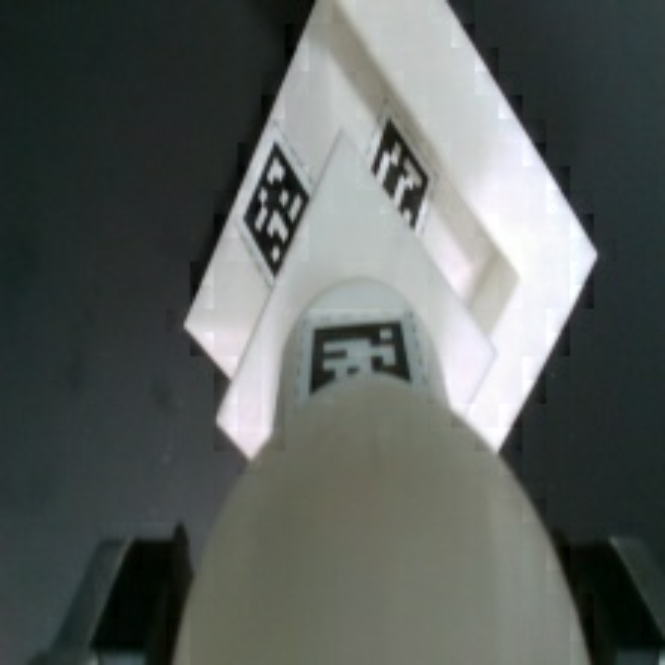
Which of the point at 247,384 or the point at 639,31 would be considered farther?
the point at 639,31

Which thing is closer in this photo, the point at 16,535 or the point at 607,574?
the point at 607,574

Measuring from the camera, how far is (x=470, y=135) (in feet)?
0.507

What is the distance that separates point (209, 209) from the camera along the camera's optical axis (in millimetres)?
182

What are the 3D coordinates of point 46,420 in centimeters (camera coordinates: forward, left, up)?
(19.2, 11.9, -2.1)

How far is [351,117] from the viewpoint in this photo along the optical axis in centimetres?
16.4

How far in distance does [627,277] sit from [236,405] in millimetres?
168

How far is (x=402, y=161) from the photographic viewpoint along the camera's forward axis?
0.564 ft

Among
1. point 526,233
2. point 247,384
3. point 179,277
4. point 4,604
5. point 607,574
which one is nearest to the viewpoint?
point 607,574

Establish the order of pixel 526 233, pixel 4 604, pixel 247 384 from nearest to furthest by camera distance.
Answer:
pixel 247 384 → pixel 526 233 → pixel 4 604

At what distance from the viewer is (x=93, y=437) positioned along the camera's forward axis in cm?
19.5

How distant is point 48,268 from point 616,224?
0.227 meters

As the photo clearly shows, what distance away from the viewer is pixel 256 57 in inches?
6.83

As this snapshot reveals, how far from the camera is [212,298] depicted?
0.176 metres

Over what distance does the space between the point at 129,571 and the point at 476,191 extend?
0.123m

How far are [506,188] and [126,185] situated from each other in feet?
0.454

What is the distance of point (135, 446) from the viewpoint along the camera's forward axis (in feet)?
0.647

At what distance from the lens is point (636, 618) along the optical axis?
3.03 inches

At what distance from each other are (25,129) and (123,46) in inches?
1.60

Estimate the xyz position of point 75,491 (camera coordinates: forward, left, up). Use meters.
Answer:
(0.199, 0.110, -0.039)

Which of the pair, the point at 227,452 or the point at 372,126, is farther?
the point at 227,452

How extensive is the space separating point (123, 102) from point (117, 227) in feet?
0.088

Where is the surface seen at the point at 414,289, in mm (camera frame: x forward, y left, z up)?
(128, -21, 6)
